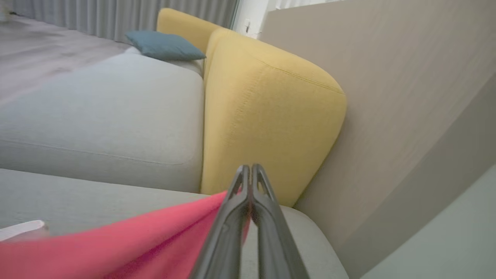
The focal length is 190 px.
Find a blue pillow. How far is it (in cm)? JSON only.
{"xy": [164, 47], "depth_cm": 134.7}
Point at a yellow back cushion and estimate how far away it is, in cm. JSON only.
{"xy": [276, 99], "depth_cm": 40.8}
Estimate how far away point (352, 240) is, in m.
0.459
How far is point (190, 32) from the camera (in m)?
2.296
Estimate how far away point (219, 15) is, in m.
2.976
